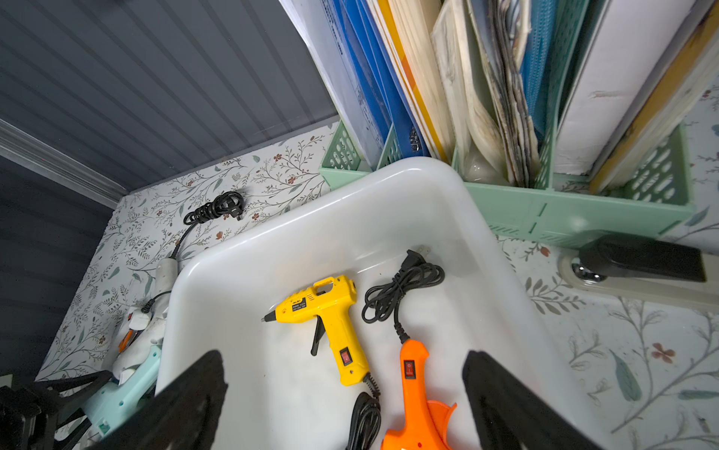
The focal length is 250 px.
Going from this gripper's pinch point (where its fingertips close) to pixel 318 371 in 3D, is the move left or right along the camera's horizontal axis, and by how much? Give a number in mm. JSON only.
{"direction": "left", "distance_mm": 36}

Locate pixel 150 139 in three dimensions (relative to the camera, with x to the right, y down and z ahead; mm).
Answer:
(-465, -178, 592)

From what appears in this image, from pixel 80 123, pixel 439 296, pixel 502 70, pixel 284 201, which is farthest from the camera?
pixel 80 123

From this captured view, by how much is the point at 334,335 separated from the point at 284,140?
428 mm

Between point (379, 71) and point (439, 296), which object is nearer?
point (379, 71)

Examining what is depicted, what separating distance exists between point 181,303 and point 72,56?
19.61 inches

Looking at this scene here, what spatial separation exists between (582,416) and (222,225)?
1.717ft

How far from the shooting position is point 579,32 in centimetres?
21.7

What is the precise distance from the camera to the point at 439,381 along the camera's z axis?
0.839ft

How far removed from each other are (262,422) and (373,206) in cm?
26.8

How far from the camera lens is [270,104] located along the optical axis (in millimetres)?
529

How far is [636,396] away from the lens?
20.9 cm

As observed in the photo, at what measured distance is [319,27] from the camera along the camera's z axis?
0.22 metres

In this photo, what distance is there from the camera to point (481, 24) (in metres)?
0.17

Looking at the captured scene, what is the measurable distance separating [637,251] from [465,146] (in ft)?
0.53

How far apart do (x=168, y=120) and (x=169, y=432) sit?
0.65 metres

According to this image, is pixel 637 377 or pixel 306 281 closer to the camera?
pixel 637 377

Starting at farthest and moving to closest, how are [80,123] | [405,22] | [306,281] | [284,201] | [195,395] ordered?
[80,123]
[284,201]
[306,281]
[405,22]
[195,395]

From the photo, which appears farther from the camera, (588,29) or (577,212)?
(577,212)

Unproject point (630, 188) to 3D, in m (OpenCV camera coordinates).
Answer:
(0.288, -0.030, 0.256)

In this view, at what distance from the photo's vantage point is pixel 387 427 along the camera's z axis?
254 millimetres

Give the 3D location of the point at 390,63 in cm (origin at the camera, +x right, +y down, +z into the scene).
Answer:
(4.0, -14.1, 24.2)

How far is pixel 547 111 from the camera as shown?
263 mm

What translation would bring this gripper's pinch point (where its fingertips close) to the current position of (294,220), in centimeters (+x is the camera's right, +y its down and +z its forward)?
(-5.6, -5.1, 16.5)

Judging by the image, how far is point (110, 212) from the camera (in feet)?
2.35

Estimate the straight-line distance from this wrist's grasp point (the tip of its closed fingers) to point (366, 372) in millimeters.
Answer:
205

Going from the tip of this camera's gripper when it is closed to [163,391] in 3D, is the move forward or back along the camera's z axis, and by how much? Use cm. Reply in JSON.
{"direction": "back", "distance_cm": 2.3}
